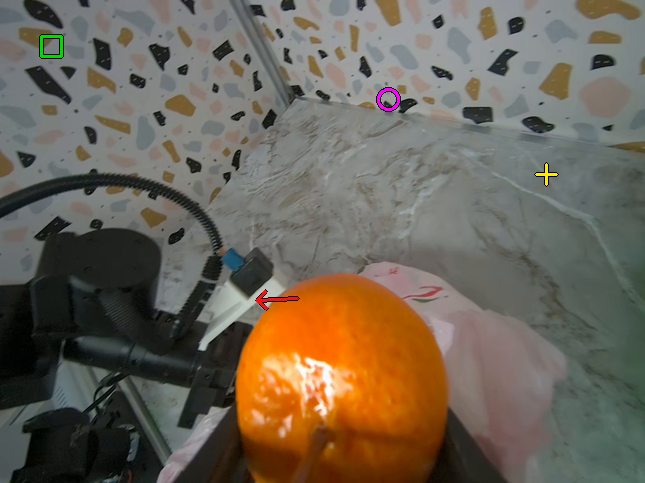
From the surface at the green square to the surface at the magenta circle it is 607 mm.
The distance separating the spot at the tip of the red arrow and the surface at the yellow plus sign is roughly 461 mm.
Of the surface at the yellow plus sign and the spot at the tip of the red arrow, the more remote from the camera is the surface at the yellow plus sign.
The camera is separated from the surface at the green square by 468 mm.
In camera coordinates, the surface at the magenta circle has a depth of 602 mm.
